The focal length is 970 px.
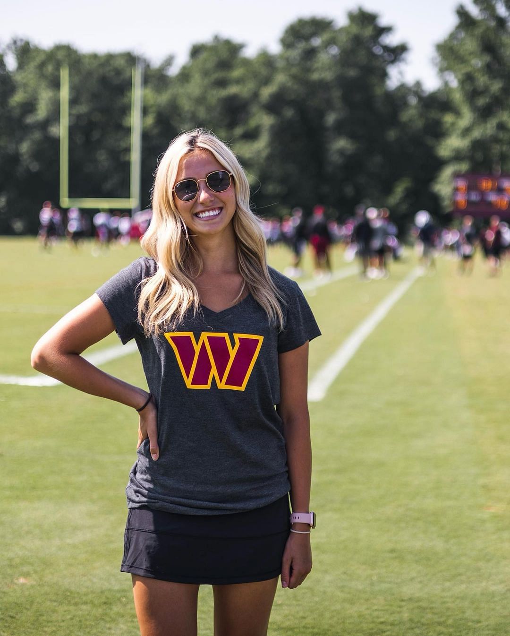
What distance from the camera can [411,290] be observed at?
23469 mm

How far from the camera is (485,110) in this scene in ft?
231

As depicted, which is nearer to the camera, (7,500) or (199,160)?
(199,160)

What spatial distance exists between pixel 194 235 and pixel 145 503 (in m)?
0.73

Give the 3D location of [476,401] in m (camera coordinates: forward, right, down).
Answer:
(8.61, 1.96, 0.74)

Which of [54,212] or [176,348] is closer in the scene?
[176,348]

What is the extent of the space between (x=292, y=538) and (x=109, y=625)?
4.58 feet

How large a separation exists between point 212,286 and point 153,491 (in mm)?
560

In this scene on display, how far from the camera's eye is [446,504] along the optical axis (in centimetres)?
538

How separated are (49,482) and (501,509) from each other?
2554 mm

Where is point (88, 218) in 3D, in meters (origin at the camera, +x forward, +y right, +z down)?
(73.62, -12.64, -7.58)

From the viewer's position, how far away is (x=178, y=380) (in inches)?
97.7

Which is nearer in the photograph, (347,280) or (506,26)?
(347,280)

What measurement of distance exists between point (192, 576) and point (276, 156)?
3062 inches

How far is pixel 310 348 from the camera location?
39.1 feet

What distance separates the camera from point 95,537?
15.4 ft

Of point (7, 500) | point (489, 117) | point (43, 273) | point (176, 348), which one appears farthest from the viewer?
point (489, 117)

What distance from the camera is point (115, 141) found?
72.1 meters

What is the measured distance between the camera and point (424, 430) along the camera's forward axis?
738 cm

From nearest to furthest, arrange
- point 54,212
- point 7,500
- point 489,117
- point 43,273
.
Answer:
1. point 7,500
2. point 43,273
3. point 54,212
4. point 489,117

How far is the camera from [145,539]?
252 centimetres

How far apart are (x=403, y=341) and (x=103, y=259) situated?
2390 centimetres

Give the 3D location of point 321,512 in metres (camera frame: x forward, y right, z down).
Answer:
(5.23, 0.36, 1.05)
